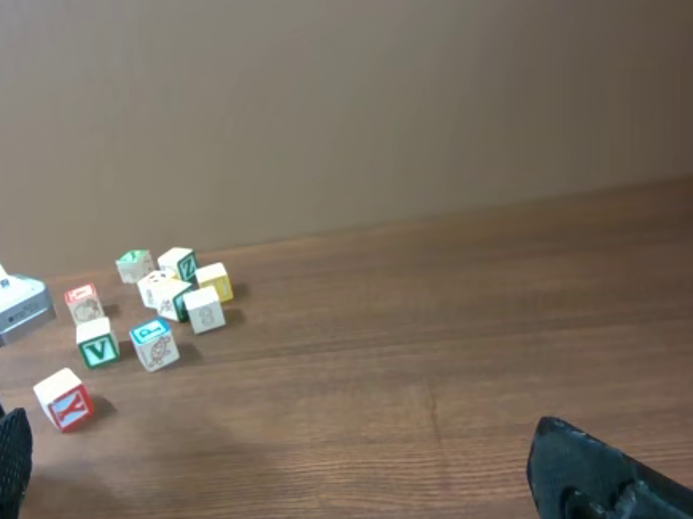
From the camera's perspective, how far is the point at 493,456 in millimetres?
314

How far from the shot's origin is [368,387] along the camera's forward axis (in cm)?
37.8

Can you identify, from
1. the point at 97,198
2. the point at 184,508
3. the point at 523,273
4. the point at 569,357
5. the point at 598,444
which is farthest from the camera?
the point at 97,198

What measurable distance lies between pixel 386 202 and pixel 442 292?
182 mm

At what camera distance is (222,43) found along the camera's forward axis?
0.529m

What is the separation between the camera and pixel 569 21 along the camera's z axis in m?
0.554

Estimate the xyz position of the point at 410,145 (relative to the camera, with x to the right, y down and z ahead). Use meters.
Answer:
(0.071, -0.130, 0.601)

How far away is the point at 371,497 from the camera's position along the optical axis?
29.6 centimetres

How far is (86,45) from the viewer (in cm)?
51.5

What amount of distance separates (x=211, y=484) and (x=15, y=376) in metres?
0.252

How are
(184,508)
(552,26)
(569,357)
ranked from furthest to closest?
(552,26) → (569,357) → (184,508)

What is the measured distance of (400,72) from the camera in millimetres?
561

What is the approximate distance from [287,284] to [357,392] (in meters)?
0.184

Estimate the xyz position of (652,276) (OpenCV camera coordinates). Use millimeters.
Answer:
(253, 14, 465)

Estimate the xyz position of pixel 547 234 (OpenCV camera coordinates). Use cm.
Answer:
(20.3, -2.6, 55.9)

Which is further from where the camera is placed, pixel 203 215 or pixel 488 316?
pixel 203 215

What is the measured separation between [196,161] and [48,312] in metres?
0.327

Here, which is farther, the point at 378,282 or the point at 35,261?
the point at 35,261

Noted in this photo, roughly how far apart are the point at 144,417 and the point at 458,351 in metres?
0.241

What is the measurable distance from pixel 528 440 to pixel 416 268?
0.233 m

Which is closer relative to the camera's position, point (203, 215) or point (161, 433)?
point (161, 433)

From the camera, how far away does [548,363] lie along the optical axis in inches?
15.02

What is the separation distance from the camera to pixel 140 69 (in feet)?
1.745
